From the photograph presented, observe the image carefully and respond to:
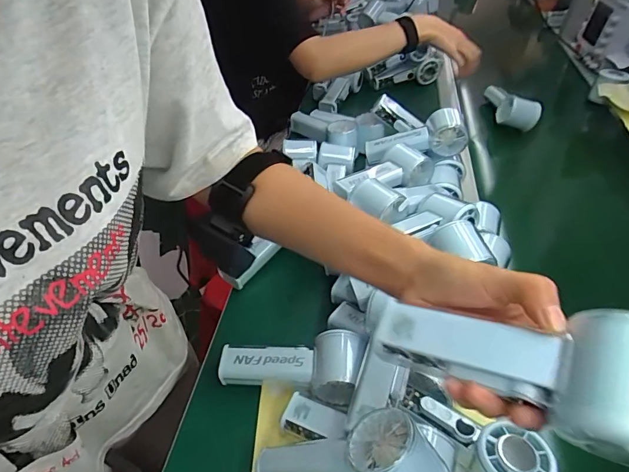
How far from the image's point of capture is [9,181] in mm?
166

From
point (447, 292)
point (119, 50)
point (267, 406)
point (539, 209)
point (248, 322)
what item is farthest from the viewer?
point (539, 209)

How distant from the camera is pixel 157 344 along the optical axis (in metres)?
0.467

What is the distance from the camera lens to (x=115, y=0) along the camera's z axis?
0.189 metres

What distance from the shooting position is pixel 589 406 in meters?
0.203

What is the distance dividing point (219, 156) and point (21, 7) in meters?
0.182

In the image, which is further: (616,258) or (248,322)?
(616,258)

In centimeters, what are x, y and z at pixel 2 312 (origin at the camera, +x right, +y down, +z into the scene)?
(-13.2, 3.2, 16.6)

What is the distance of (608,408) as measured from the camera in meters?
0.197

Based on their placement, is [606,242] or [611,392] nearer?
[611,392]

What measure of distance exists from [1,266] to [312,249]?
0.215m

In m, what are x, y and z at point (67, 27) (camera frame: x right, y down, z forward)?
(-0.110, -0.092, 0.176)

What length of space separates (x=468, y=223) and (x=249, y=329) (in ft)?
0.928

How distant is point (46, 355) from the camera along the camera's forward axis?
0.188 metres

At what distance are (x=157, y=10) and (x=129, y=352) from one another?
32.1 centimetres

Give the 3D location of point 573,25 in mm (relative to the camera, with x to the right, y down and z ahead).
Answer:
(656, -538, 1114)

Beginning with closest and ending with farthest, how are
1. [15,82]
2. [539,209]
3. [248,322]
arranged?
[15,82]
[248,322]
[539,209]

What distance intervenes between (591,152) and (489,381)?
878 millimetres

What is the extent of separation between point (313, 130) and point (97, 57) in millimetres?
586

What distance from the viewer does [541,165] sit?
1157mm

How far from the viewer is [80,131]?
0.183 m

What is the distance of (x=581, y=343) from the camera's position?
217 millimetres

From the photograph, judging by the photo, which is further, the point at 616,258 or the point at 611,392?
the point at 616,258
